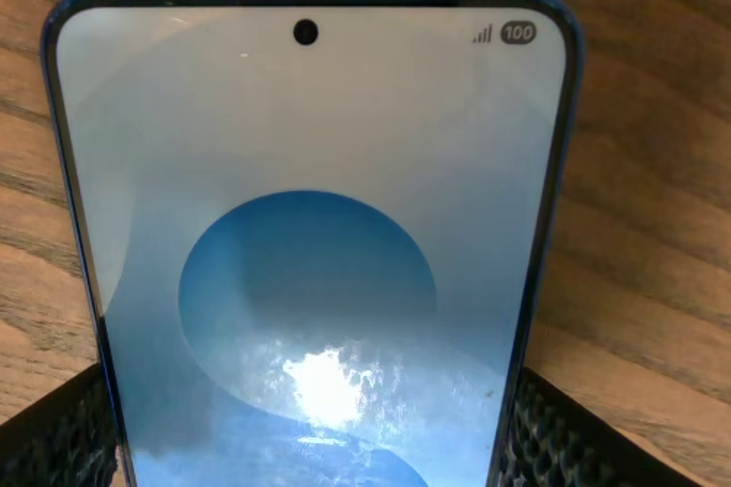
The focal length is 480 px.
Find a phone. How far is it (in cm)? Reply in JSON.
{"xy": [314, 134], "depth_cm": 6.8}
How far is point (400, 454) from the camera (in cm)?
9.0
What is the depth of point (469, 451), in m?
0.089
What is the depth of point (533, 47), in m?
0.063
